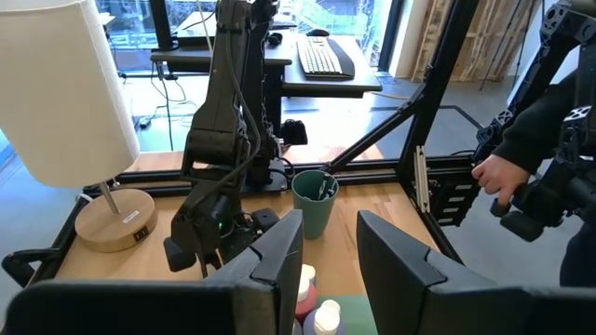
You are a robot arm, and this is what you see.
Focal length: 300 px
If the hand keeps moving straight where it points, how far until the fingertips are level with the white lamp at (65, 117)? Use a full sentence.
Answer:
The white lamp at (65, 117) lies ahead of the gripper tips, along the gripper axis, by 290 millimetres.
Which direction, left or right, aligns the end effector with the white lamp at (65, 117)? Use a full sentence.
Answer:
The side of the gripper that the white lamp at (65, 117) is on is the left.
